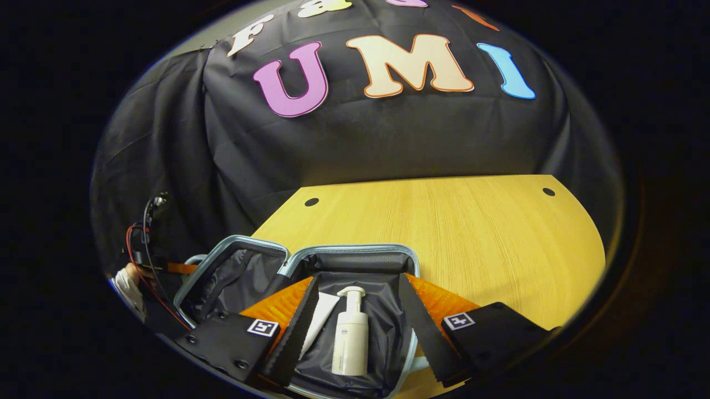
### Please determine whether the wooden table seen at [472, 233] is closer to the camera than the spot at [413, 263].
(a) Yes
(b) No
b

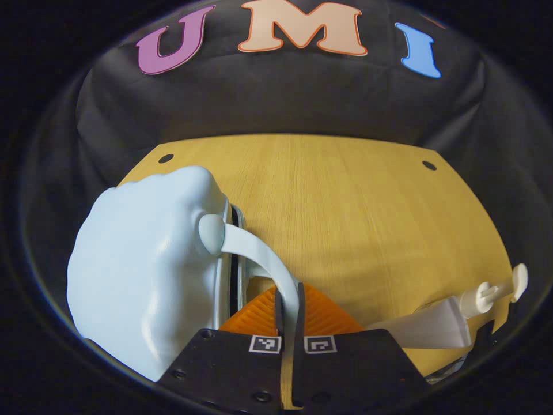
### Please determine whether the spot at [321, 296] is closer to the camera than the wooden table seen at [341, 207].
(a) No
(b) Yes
b

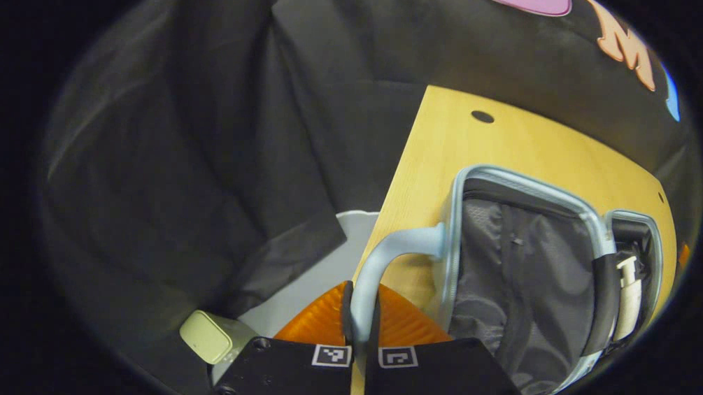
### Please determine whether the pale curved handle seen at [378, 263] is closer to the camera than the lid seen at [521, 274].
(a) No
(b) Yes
b

